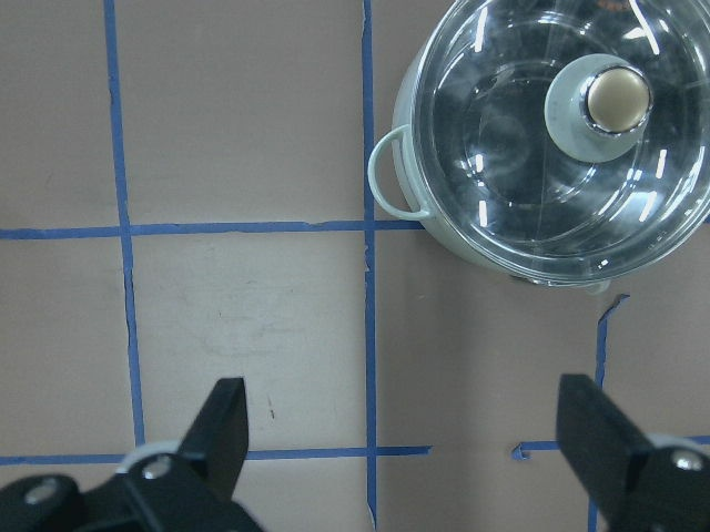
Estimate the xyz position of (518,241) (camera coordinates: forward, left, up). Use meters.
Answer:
(0.470, -0.140, 0.021)

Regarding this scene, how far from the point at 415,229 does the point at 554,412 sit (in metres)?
0.24

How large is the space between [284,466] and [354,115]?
365 millimetres

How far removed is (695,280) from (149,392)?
0.57 m

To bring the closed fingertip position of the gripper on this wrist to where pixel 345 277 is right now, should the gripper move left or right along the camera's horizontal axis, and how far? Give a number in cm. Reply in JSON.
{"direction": "left", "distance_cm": 3.0}

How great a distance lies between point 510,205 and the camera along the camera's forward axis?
475mm

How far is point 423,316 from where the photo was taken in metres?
0.53

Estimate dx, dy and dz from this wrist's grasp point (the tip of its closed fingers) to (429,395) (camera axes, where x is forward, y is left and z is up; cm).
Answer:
(37.8, -5.7, -9.7)

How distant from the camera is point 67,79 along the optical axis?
488mm

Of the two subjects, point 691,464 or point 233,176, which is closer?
point 691,464

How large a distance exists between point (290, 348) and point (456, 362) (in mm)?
171

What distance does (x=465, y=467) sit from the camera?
0.55m

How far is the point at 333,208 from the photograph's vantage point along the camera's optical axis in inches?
20.14

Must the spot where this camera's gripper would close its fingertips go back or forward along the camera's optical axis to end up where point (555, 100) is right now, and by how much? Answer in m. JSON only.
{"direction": "forward", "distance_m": 0.183}

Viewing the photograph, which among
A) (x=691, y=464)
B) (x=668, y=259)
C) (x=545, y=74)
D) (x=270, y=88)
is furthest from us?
(x=668, y=259)

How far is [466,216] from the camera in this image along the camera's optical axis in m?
0.39

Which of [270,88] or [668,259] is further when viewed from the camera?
[668,259]

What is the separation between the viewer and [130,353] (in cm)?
52.3

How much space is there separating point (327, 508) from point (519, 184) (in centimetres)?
38.6

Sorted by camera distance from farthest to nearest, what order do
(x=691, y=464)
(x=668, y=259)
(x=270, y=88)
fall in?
(x=668, y=259) → (x=270, y=88) → (x=691, y=464)

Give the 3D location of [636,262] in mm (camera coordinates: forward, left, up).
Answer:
(391, -206, 2)

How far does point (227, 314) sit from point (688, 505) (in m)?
0.47

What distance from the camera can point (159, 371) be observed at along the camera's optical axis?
0.53 meters

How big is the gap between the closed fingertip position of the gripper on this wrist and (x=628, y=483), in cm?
6.8

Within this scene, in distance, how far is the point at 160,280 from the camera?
0.52m

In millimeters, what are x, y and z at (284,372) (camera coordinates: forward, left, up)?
(530, 81, -111)

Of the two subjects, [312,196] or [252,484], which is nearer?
[312,196]
